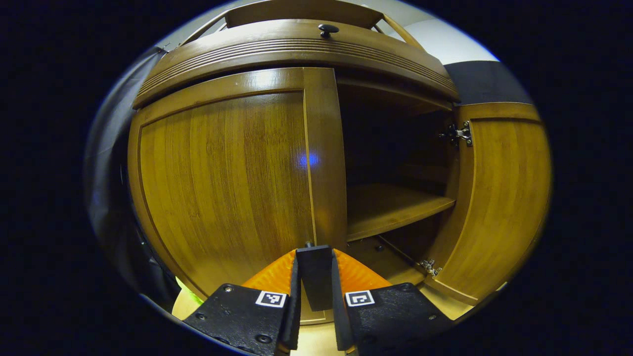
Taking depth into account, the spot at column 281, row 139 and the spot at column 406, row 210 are 9 in apart.
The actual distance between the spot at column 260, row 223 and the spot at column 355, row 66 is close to 9 in.
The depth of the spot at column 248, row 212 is 5 in.
